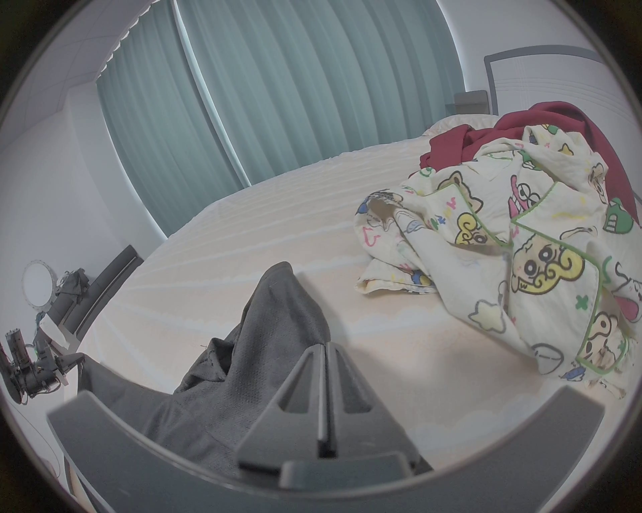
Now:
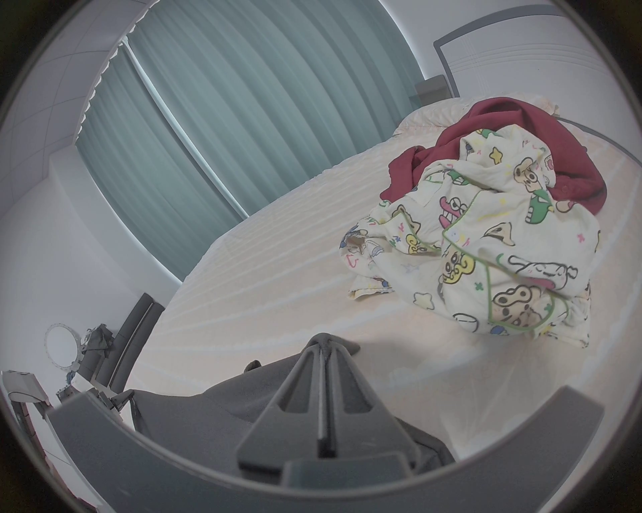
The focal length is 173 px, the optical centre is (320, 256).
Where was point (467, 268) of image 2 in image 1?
[571, 271]
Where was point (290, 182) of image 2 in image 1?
[302, 161]
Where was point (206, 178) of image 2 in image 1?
[217, 137]
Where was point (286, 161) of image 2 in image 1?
[303, 137]
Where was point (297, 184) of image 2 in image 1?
[310, 163]
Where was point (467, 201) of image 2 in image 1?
[541, 190]
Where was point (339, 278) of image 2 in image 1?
[344, 260]
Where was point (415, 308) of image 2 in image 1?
[461, 326]
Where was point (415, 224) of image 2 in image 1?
[474, 202]
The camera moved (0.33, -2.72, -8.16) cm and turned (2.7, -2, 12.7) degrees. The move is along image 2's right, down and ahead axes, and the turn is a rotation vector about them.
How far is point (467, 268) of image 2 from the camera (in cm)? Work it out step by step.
In image 1: (571, 271)
Lens distortion: too large to triangulate
Estimated depth: about 11.0 cm
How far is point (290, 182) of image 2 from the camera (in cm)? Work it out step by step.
In image 1: (302, 161)
Lens distortion: too large to triangulate
Estimated depth: about 130.8 cm
